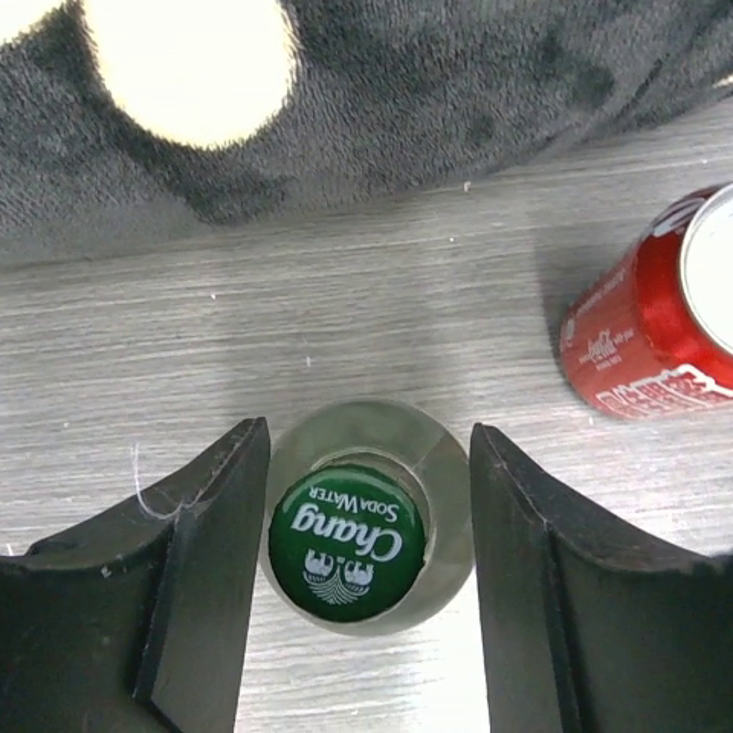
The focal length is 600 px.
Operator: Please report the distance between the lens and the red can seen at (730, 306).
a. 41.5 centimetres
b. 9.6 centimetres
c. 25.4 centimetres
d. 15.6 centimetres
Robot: d
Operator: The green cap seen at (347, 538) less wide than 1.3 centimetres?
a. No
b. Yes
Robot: a
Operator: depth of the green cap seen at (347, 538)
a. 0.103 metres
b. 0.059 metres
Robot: a
